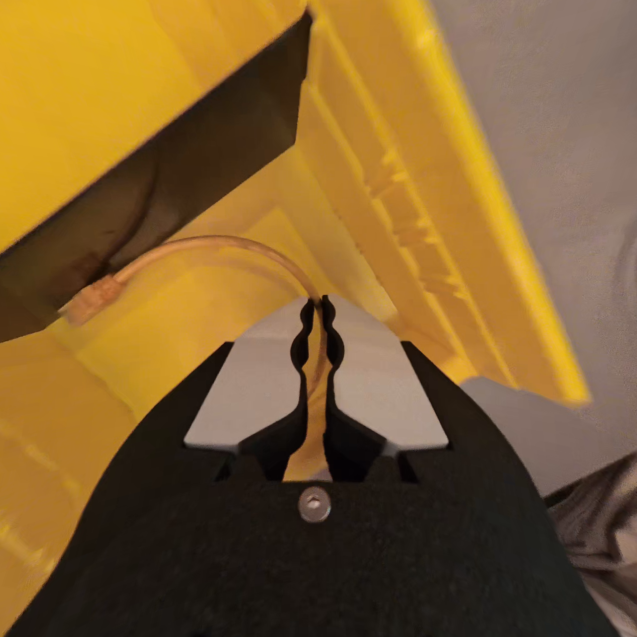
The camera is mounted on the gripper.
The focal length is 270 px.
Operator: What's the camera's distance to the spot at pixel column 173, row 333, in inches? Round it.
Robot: Around 7 in.
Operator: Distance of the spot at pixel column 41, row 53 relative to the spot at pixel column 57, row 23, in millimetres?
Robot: approx 16 mm
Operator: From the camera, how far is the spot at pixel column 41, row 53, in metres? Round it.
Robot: Looks like 0.13 m.
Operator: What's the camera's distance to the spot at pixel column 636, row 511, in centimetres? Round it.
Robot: Close to 28 cm.
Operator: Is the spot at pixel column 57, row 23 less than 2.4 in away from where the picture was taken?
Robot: No.
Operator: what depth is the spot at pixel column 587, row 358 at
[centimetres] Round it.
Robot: I'd say 19 cm.
